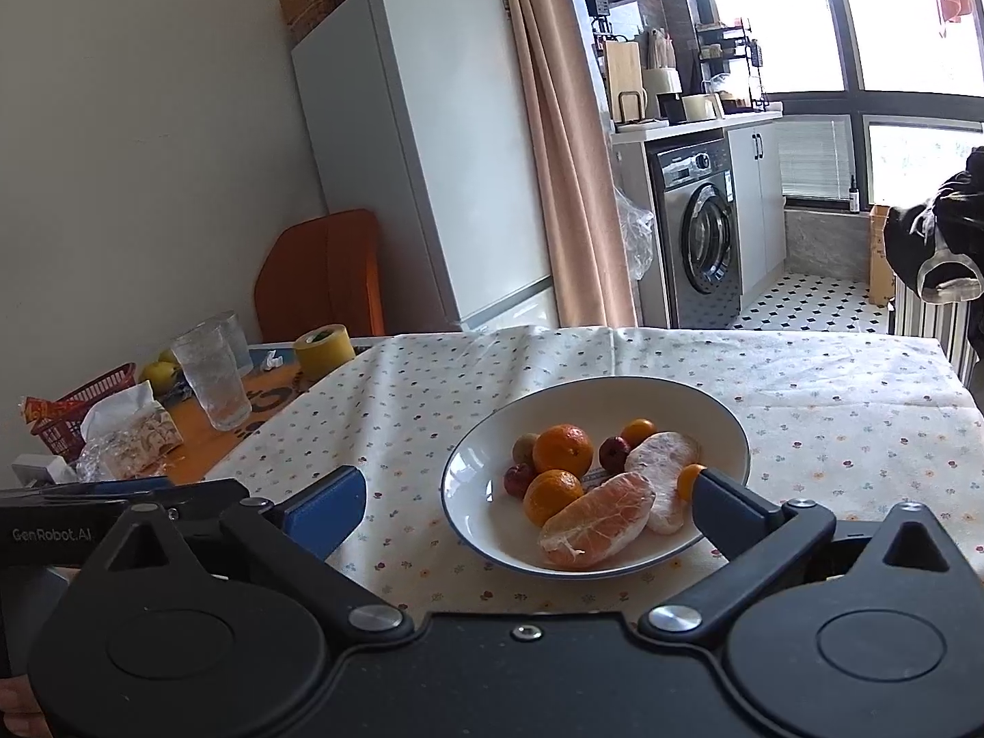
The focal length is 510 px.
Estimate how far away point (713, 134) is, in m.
1.858
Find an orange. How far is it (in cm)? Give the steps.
Location: (551, 490)
Edges: (525, 512), (573, 475)
Span in the image = √((573 − 525)² + (512 − 475)²) = 61 px
Actual span ≈ 3.9 cm
Depth = focal length × actual span ÷ span in the image = 510 × 3.9 ÷ 61 = 32.6 cm
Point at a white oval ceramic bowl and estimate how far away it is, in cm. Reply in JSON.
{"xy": [482, 512], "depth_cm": 33.1}
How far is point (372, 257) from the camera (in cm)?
117.3
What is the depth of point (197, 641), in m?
0.044
